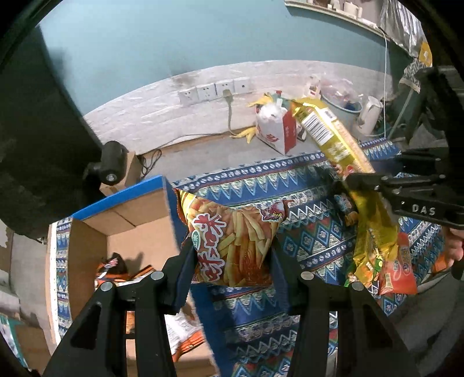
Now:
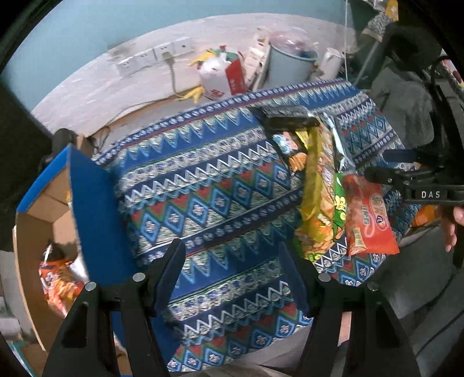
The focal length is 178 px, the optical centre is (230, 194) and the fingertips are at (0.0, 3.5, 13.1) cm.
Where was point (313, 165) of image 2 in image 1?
[364, 221]
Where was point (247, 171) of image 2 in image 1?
[312, 223]
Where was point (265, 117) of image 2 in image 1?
[331, 179]
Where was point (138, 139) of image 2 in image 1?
[220, 180]
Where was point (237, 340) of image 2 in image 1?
[267, 366]
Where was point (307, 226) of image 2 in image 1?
[358, 271]
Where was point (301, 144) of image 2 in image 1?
[354, 204]
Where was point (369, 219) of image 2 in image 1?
[398, 266]
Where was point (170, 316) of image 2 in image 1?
[228, 339]
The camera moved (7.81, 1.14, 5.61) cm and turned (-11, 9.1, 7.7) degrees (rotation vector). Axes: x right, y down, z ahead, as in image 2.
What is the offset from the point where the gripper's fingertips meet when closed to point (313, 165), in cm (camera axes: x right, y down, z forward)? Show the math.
Same point in image 1: (364, 221)
Lens distortion: too large to triangulate
Estimated depth: about 21.7 cm
Right of the camera: about 11.0 cm
Down from the camera: about -4.0 cm
Offset = (right, down, depth) - fingertips = (11.0, -4.0, 21.7) - (0.0, 3.5, 13.1) = (11.0, -7.5, 8.6) cm
Is that point where the fingertips would close? no
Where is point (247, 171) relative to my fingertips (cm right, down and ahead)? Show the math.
Same point in image 1: (312, 223)
Lens distortion: too large to triangulate
Estimated depth: about 27.9 cm
Right of the camera = (x - centre x) * depth / focal length = (247 - 230) * 27.9 / 178 = 2.7 cm
Down from the camera = (y - centre y) * depth / focal length = (171 - 194) * 27.9 / 178 = -3.6 cm
Offset = (right, down, depth) - fingertips = (2.7, -3.6, 27.9) - (0.0, 3.5, 13.1) = (2.7, -7.1, 14.8) cm
Is that point where the fingertips would close? no
